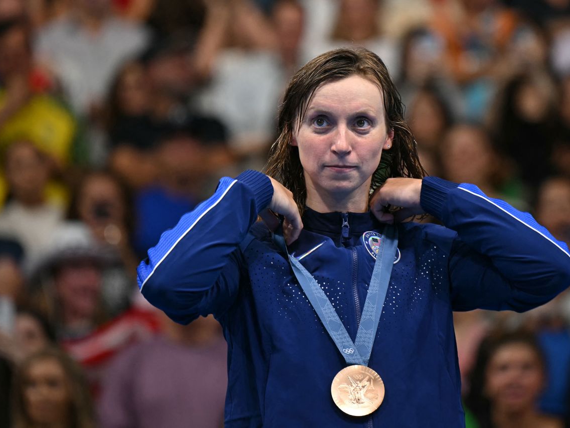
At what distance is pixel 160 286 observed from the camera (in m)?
5.16

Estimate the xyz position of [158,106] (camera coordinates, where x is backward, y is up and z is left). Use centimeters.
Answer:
(-1614, 90, 105)

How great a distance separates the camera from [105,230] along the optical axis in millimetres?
13667

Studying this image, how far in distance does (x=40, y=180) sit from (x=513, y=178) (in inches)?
141

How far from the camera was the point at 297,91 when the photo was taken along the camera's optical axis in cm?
582

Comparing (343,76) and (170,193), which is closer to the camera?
(343,76)

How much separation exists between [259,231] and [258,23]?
1158 cm

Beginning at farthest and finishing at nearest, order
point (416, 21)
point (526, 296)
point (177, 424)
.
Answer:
point (416, 21) → point (177, 424) → point (526, 296)

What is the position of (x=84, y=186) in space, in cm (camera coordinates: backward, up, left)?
(-1389, 19, 144)

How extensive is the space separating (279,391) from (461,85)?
37.1 ft

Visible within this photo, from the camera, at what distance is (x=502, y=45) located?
55.0ft

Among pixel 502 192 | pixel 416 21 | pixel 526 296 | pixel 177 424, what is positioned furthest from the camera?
pixel 416 21

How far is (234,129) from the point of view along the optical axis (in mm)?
16329

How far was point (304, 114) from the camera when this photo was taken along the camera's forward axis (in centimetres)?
571

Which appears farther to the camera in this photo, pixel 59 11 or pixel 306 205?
pixel 59 11

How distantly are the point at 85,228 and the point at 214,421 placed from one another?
2.82m

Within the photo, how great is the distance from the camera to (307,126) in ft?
18.7

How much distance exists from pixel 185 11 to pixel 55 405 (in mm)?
7499

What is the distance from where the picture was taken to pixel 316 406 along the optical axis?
17.0 ft

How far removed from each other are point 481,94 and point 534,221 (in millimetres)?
10688

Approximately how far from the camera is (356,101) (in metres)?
5.59

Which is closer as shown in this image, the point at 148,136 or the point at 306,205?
the point at 306,205

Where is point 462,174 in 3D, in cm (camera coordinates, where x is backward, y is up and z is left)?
(-1427, 29, -131)
